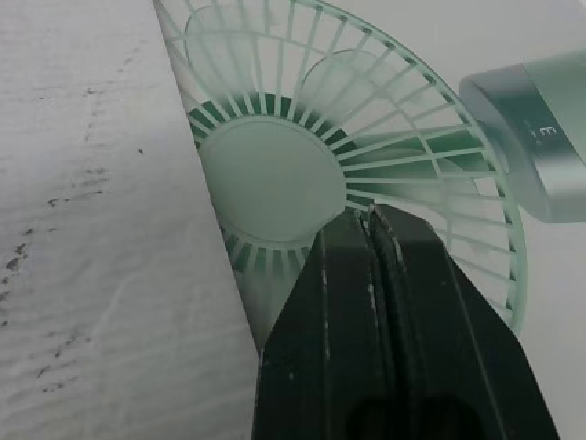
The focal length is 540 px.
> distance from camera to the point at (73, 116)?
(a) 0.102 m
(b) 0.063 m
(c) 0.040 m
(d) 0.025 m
a
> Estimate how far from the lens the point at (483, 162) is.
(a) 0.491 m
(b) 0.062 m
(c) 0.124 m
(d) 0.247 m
c
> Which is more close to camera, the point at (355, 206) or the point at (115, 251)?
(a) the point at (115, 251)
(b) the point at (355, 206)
a
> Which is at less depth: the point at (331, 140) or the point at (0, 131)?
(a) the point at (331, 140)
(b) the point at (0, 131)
b
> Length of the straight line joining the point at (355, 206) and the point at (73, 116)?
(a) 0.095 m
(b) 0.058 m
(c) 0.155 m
b
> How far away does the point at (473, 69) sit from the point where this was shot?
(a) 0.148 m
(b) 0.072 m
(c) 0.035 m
a
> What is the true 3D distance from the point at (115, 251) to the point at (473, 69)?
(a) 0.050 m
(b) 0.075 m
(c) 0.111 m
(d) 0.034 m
c
